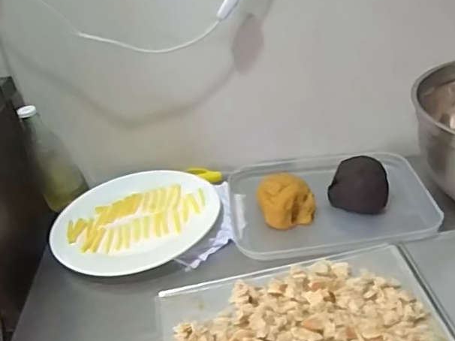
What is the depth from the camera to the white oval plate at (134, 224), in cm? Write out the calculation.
Opposite edges: (49, 248), (220, 198)
Physical size across the line of sight: about 27.6 cm
Size in the image = sqrt((220 - 49)^2 + (248 - 198)^2) = 178 px
Focal length: about 500 px
Distance = focal length * physical size / size in the image = 500 * 27.6 / 178 = 77.5 cm
